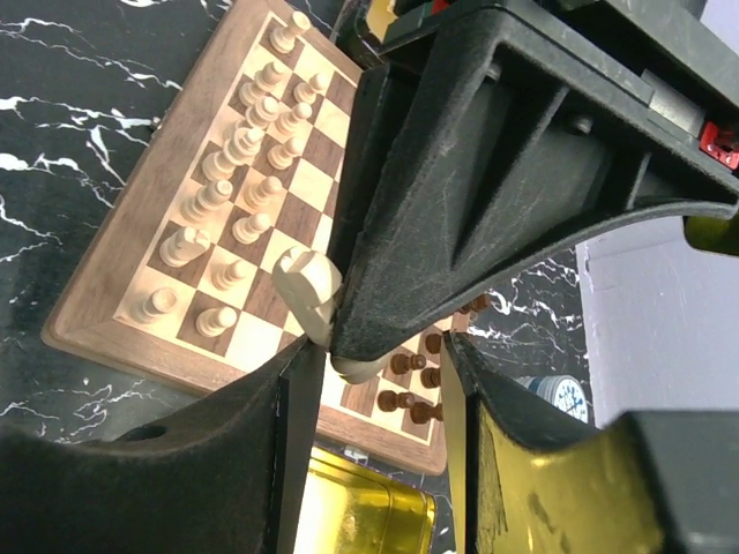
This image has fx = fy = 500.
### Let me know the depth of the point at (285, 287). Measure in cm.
About 12.4 cm from the camera.

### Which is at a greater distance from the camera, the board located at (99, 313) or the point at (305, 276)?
I'd go with the board located at (99, 313).

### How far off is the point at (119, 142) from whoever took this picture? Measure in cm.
Its depth is about 31.1 cm.

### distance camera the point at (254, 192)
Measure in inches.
12.7 in.

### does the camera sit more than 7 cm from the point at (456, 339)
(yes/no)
yes

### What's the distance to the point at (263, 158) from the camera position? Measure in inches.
I'd estimate 13.5 in.

